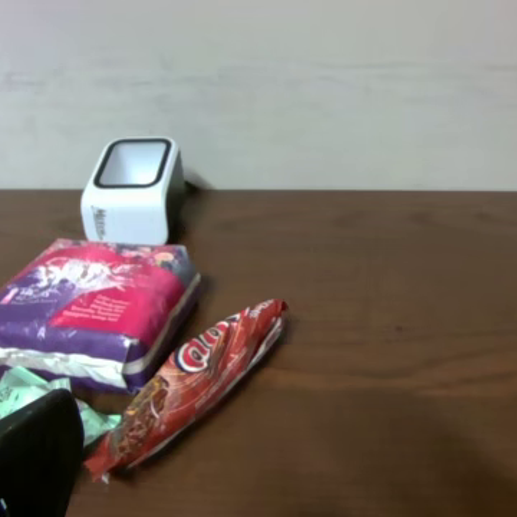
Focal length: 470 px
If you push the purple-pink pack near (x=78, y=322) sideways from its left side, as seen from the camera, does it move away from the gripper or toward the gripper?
toward the gripper
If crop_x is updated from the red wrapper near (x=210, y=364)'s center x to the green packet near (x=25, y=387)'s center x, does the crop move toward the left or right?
left
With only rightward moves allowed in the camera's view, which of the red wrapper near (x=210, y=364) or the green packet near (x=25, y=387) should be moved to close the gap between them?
the green packet
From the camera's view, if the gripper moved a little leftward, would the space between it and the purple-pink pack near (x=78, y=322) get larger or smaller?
smaller
